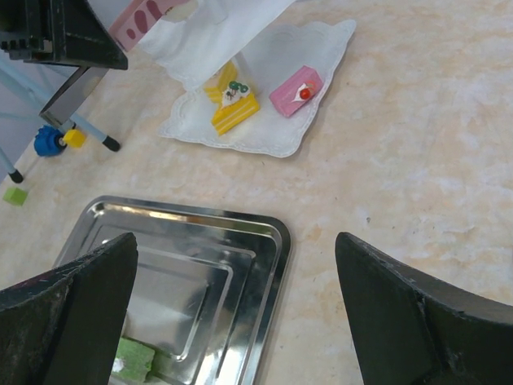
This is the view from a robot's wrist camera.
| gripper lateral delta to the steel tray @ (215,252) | 0.03 metres to the left |
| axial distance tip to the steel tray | 0.14 metres |
